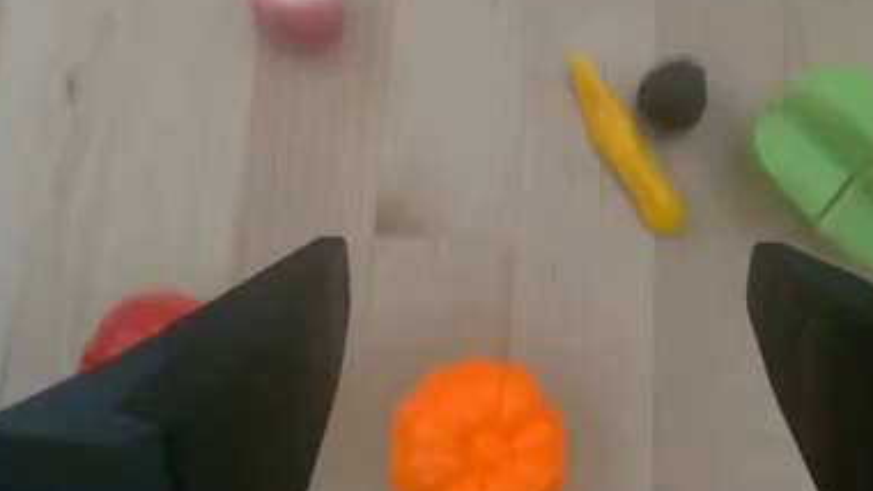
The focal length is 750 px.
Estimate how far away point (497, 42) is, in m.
0.267
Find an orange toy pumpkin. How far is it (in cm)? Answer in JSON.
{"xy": [476, 425], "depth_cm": 20.3}
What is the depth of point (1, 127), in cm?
25.6
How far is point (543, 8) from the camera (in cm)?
27.0
